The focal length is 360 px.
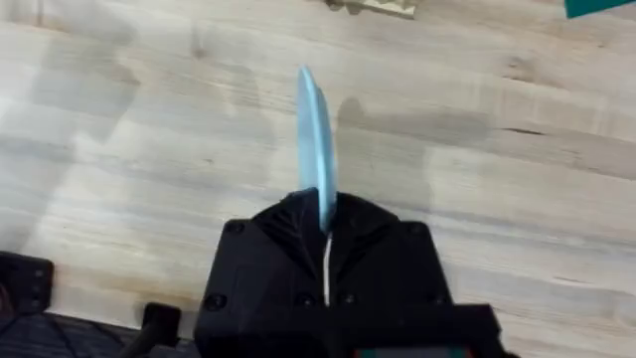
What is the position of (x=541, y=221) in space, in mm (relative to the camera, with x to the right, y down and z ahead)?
(272, 59, 451)

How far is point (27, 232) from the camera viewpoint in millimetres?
467

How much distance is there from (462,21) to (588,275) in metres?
0.354

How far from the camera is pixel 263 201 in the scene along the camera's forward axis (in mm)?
456

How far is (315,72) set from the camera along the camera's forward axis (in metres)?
0.438

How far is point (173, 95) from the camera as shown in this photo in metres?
0.445

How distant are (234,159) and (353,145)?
14.9 centimetres

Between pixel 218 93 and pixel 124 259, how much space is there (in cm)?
24.5

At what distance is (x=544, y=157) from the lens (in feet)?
1.453

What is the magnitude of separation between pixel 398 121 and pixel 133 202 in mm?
347

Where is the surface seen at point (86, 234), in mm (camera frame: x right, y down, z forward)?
(-302, 77, 465)

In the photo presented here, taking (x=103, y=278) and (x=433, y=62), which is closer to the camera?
(x=433, y=62)

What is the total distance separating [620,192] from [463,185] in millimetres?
192

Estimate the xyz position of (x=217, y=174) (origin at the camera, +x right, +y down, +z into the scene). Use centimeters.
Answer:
(-13.1, 0.1, 45.4)

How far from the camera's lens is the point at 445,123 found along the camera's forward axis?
44.1 cm

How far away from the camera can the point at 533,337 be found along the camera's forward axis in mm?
467

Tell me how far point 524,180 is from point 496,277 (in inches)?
5.02

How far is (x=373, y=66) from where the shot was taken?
436mm

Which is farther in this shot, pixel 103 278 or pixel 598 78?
pixel 103 278

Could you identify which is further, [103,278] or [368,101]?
[103,278]

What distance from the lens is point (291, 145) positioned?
1.465 feet
